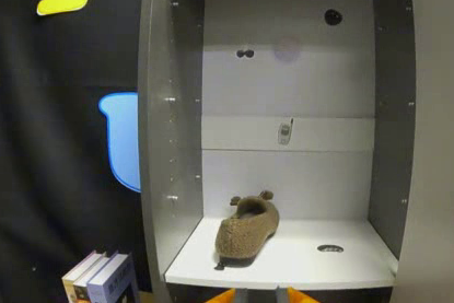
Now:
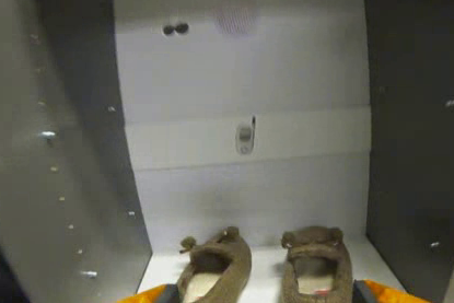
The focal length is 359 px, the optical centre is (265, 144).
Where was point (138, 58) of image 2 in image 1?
[216, 70]
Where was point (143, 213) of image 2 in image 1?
[203, 180]
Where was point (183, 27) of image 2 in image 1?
[250, 53]
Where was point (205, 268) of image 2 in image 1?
[247, 212]
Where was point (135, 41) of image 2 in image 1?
[216, 58]
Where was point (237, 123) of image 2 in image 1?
[280, 122]
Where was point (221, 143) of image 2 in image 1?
[267, 135]
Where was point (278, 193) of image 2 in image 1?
[304, 176]
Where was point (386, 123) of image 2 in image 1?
[383, 125]
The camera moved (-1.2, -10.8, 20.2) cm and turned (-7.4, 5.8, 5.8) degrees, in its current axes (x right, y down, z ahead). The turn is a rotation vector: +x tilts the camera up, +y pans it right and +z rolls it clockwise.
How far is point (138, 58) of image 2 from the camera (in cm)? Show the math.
Match in image 1: (216, 70)
Lens distortion: too large to triangulate
Depth ≈ 47.2 cm
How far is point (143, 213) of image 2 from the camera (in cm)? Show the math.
Match in image 1: (203, 180)
Lens distortion: too large to triangulate
Depth ≈ 52.7 cm
